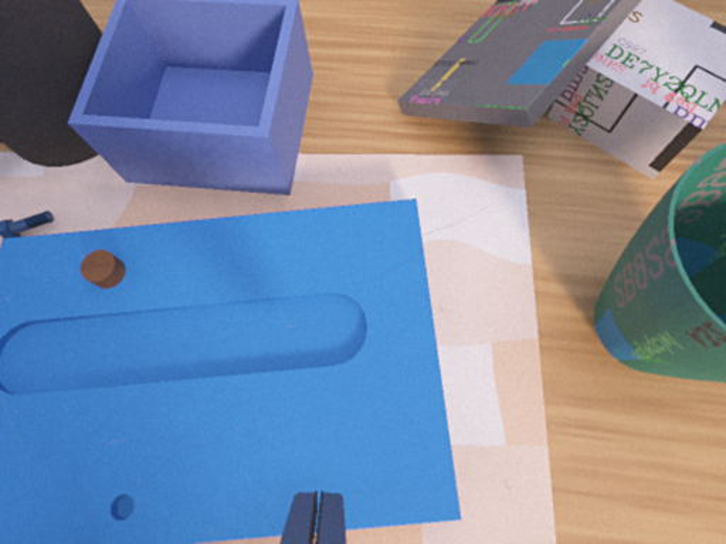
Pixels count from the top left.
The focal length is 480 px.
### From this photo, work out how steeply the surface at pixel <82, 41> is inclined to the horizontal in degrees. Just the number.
90

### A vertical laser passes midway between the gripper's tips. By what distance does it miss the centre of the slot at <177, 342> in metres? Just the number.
0.083

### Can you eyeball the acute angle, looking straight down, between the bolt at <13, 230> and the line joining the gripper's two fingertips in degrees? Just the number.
22

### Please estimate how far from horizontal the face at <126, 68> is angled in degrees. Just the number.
90

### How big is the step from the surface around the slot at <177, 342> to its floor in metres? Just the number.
0.004

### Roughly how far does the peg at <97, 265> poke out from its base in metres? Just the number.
0.009

